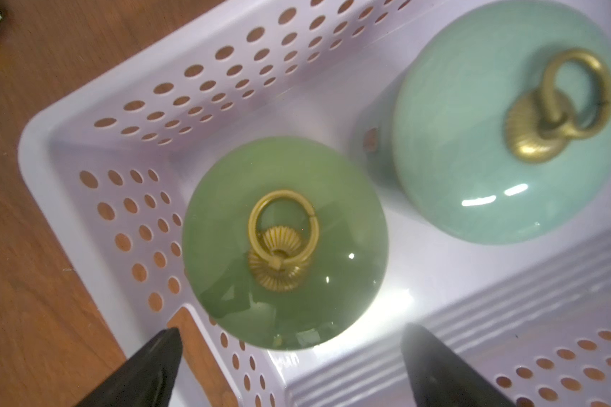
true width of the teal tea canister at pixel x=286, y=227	7.9 cm.
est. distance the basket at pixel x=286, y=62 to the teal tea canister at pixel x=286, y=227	9.7 cm.
